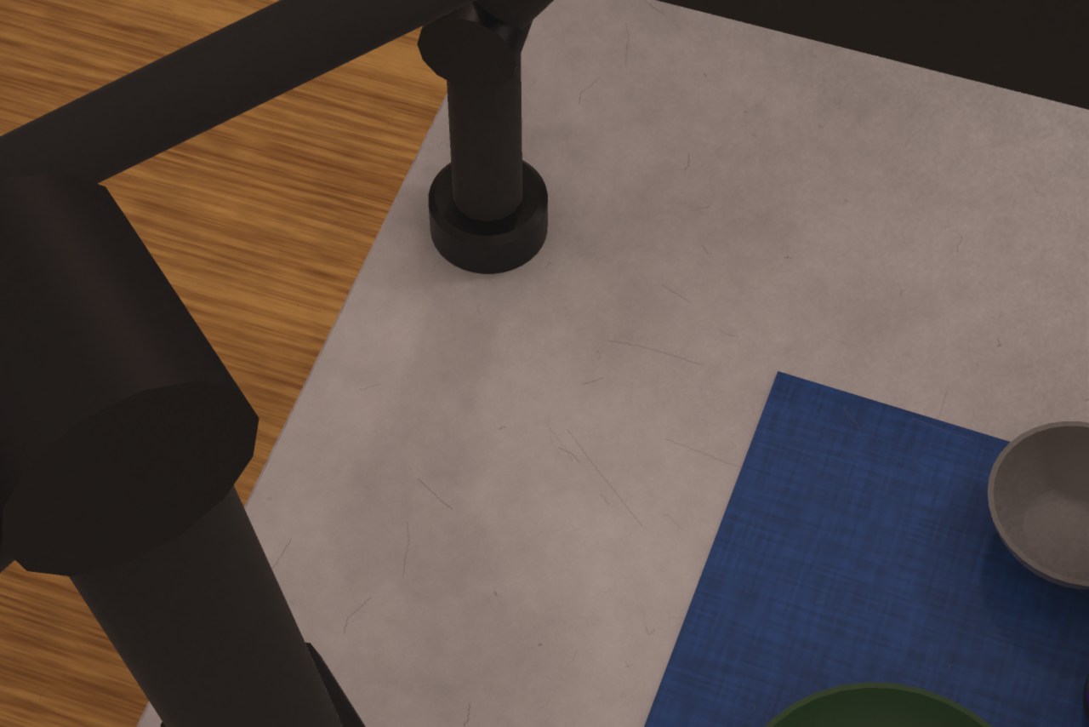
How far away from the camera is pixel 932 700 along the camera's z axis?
1.054m

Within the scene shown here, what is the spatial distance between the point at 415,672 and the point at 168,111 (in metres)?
0.313

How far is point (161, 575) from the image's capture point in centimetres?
68.1

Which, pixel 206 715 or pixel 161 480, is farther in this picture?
pixel 206 715

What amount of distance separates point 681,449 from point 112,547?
1.917 feet

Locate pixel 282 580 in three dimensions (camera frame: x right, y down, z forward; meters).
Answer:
(-0.138, 0.114, 1.132)

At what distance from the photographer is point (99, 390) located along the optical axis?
580 millimetres

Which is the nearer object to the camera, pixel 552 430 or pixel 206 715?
pixel 206 715

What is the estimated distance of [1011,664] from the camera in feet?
3.623

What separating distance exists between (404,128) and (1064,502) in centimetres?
116.5

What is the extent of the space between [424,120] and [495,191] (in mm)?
1015

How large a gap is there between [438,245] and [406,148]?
3.123ft

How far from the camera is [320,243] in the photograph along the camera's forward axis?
2112 millimetres

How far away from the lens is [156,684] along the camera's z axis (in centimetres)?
76.0

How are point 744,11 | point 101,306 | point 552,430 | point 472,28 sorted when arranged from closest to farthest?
1. point 101,306
2. point 472,28
3. point 552,430
4. point 744,11

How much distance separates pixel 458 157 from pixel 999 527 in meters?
0.352

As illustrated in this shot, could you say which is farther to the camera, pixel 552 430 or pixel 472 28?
pixel 552 430

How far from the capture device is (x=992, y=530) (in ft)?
3.767

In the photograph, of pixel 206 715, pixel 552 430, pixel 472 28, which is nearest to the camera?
pixel 206 715

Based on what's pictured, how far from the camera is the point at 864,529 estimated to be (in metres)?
1.149

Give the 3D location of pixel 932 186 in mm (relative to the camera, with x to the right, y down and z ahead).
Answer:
(231, -105, 1281)

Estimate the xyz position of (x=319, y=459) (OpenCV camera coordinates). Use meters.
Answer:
(-0.123, 0.052, 1.174)

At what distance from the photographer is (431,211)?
48.41 inches
